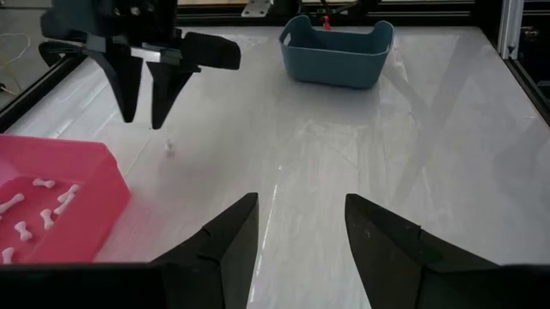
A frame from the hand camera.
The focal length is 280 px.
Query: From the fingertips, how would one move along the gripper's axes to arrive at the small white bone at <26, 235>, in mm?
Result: Seen from the gripper's frame, the fingertips reach the small white bone at <26, 235> by moving 262 millimeters to the left, 112 millimeters down and 134 millimeters forward.
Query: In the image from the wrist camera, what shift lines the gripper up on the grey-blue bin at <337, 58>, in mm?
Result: You point straight at the grey-blue bin at <337, 58> after moving 67 millimeters to the right and 52 millimeters up.
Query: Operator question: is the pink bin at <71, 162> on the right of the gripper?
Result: No.
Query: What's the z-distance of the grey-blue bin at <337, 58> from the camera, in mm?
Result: The grey-blue bin at <337, 58> sits 365 millimeters from the camera.
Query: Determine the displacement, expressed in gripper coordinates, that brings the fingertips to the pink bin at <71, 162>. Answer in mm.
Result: In the gripper's frame, the offset from the fingertips to the pink bin at <71, 162> is 231 millimeters to the left, 51 millimeters down and 177 millimeters forward.
